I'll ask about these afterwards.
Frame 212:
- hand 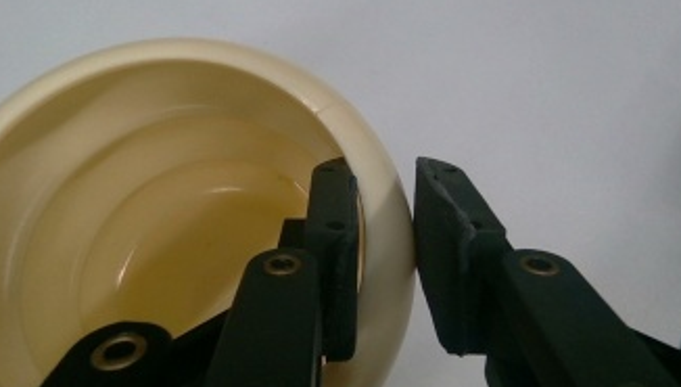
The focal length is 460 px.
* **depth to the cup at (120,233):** 15.7 cm
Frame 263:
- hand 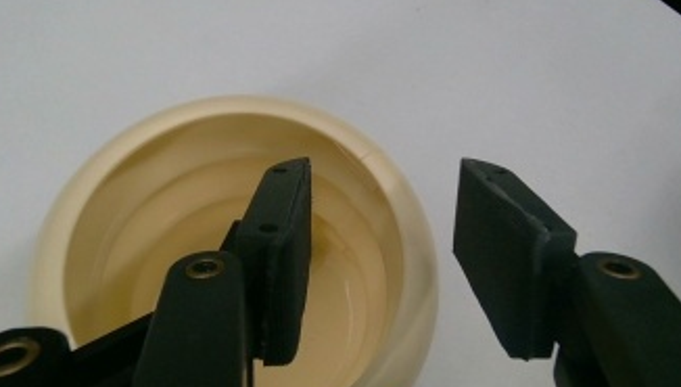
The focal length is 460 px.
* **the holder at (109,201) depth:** 11.0 cm
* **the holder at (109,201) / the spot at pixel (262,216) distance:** 5.1 cm
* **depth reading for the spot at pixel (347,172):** 13.3 cm
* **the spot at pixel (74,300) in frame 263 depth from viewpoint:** 10.0 cm
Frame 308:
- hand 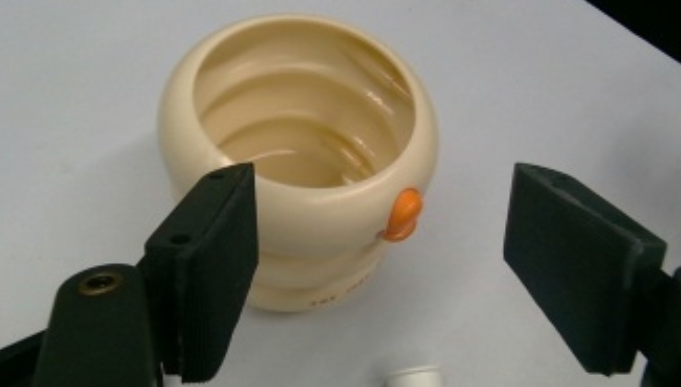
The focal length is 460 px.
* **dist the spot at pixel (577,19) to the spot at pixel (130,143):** 37.4 cm
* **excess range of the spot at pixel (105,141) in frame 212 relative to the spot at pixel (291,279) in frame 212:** 7.1 cm
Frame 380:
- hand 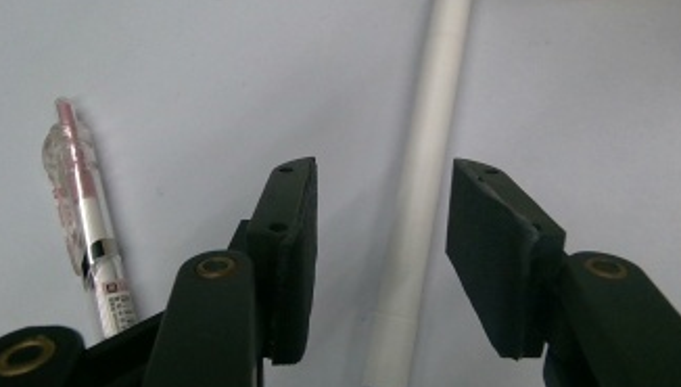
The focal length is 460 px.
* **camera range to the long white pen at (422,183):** 14.6 cm
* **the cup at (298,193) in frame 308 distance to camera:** 13.9 cm
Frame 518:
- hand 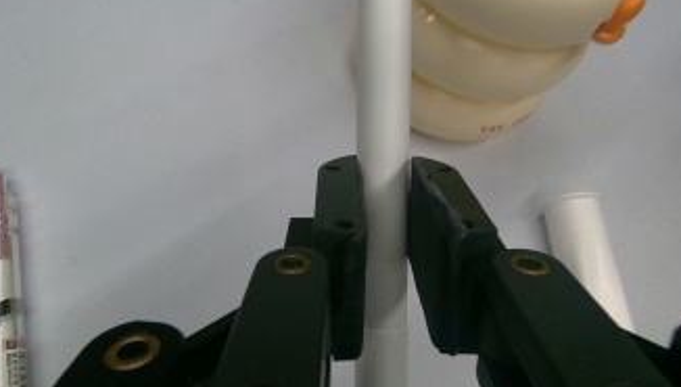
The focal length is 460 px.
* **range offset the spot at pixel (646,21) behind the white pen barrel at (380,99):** 20.8 cm
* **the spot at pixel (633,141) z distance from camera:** 25.1 cm
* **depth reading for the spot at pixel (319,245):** 7.8 cm
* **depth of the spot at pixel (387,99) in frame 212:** 24.0 cm
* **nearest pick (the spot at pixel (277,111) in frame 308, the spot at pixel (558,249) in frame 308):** the spot at pixel (558,249) in frame 308
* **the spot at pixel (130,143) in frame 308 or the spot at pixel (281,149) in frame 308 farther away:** the spot at pixel (130,143) in frame 308
